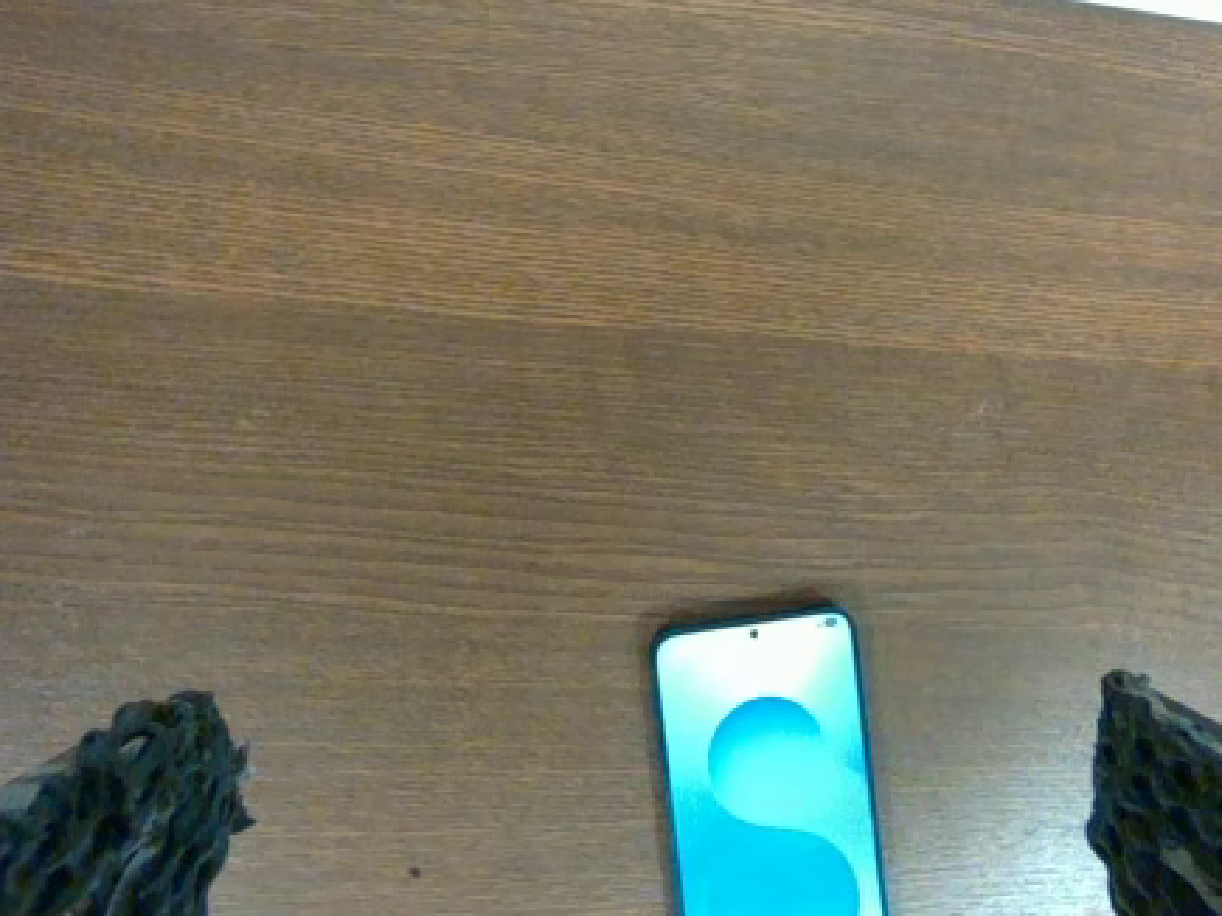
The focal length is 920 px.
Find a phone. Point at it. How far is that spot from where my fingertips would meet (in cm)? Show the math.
Where the fingertips would meet: pixel (661, 740), depth ≈ 9.5 cm
Phone: pixel (759, 678), depth ≈ 32.7 cm
Forward = object depth - fingertip depth = 32.7 - 9.5 = 23.2 cm
Right of the fingertips ≈ 3.3 cm
Down from the fingertips ≈ 6.0 cm
Straight-line distance = √(forward² + right² + down²) = √(23.2² + 3.3² + 6.0²) = 24.2 cm
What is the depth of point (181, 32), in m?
0.312
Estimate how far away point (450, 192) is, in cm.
32.5
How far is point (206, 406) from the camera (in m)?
0.307
